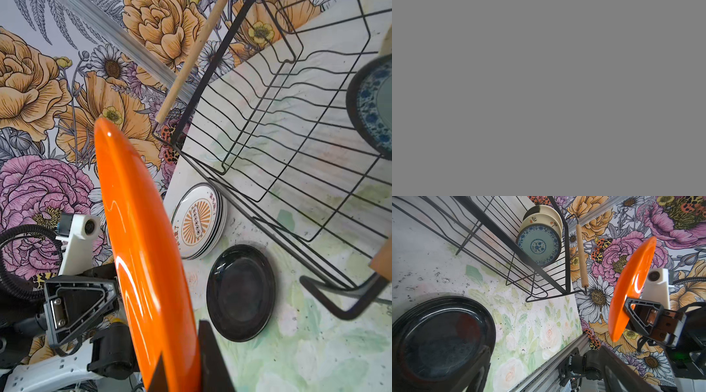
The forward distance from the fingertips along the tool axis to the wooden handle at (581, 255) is 28.5 centimeters.
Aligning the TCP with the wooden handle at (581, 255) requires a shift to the right.
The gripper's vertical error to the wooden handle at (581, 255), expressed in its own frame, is 2.7 centimeters up.
